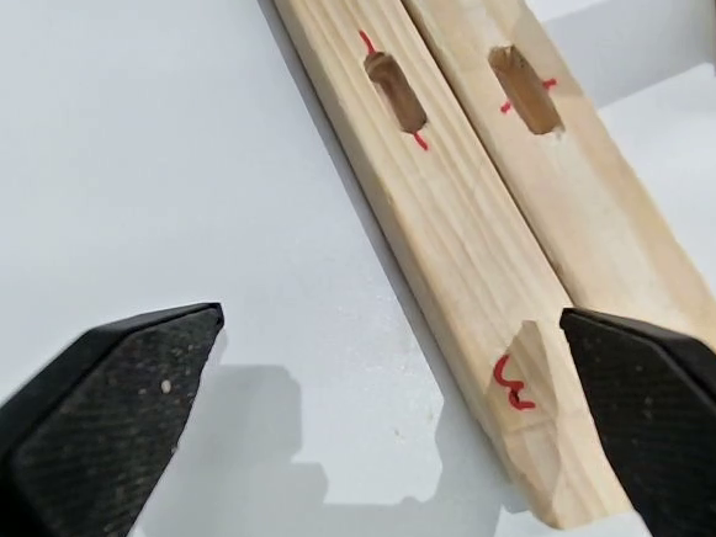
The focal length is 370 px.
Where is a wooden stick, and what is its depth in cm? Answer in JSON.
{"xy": [486, 286], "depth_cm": 11.4}
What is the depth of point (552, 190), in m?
0.12
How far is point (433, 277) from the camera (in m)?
0.12
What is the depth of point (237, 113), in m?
0.15
